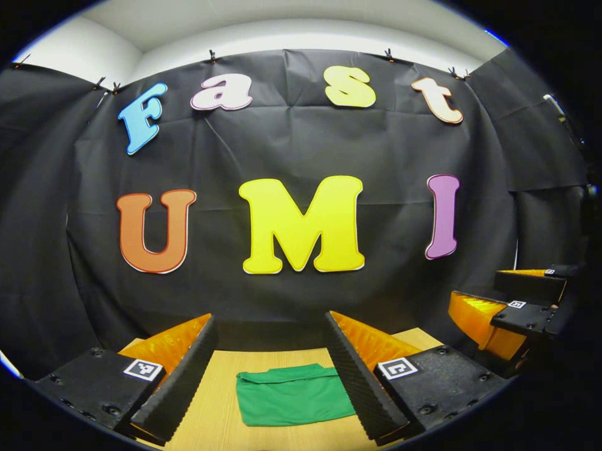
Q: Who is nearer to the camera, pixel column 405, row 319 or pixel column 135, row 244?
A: pixel column 135, row 244
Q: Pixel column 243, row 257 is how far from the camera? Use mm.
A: 495
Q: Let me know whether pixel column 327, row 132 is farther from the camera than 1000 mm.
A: no
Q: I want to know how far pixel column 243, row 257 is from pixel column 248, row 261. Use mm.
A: 16
